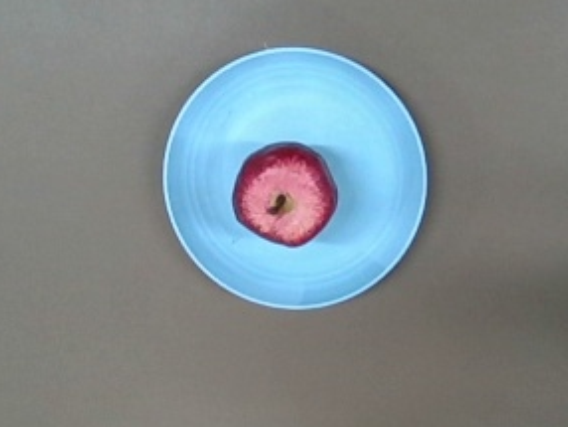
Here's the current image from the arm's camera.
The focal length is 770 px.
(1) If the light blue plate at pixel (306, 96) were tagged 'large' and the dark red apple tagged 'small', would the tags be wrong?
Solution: no
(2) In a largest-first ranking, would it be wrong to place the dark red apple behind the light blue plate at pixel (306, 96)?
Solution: no
